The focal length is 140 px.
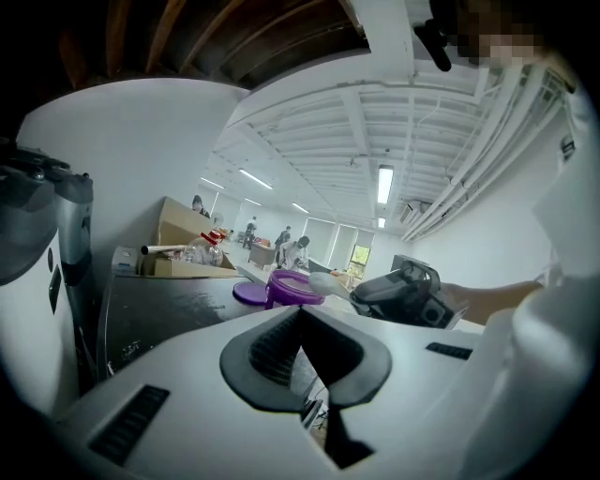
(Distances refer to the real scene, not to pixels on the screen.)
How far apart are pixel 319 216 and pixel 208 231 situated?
3.46m

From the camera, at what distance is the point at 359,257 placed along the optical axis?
155.12 inches

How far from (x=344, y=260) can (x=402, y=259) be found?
13.366ft

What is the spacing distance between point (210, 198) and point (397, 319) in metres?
5.49

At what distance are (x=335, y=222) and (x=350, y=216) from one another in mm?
490

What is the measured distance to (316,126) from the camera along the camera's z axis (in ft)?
5.36

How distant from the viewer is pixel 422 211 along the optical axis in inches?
93.85

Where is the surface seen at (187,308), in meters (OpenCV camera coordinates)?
(-0.303, 0.199, 0.304)

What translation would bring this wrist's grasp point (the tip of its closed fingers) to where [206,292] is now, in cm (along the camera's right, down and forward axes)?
(-32.9, 14.1, 31.5)

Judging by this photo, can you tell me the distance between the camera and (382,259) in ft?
12.30

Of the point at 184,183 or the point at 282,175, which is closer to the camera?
the point at 184,183

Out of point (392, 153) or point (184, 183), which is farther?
point (392, 153)

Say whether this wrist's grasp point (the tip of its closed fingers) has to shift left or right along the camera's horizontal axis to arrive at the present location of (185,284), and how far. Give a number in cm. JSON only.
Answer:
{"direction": "left", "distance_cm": 40.7}

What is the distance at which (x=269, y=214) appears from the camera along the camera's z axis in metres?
4.45

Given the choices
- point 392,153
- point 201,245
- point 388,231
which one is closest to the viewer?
point 201,245

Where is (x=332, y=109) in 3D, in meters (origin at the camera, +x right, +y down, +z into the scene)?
(0.378, -1.446, 1.267)

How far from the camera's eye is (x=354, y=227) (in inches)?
159.76

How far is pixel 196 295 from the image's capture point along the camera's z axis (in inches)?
14.93

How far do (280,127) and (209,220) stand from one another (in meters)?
1.72

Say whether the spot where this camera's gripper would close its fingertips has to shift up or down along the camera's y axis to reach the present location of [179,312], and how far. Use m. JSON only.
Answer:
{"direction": "down", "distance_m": 0.144}

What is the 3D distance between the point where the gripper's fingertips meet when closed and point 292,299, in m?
0.22

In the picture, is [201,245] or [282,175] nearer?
[201,245]

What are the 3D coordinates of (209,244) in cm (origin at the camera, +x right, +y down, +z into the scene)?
(-53.8, 4.7, 77.1)

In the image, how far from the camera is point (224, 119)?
1106 millimetres

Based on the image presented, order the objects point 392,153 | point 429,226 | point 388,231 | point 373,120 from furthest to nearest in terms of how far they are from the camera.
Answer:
point 388,231
point 429,226
point 392,153
point 373,120

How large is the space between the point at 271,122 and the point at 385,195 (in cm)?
216.4

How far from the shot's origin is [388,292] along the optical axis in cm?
16.0
